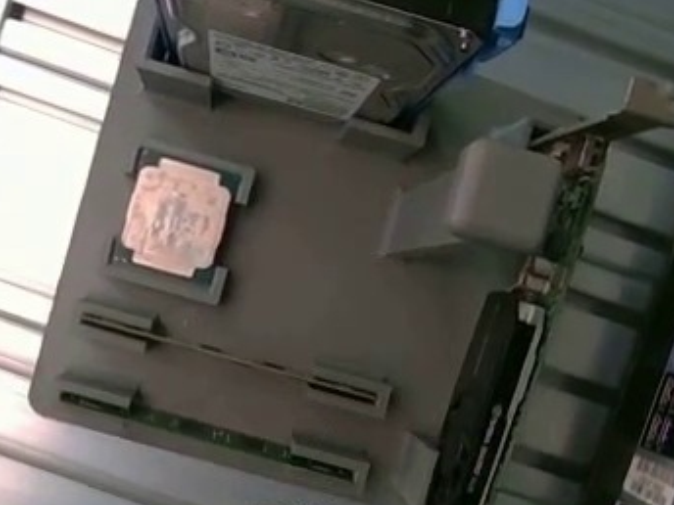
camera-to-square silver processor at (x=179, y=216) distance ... 0.343 m
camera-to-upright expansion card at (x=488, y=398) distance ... 0.302 m
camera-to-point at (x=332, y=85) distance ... 0.294 m
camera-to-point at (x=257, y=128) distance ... 0.362 m
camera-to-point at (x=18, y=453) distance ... 0.350 m
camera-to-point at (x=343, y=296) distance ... 0.365 m
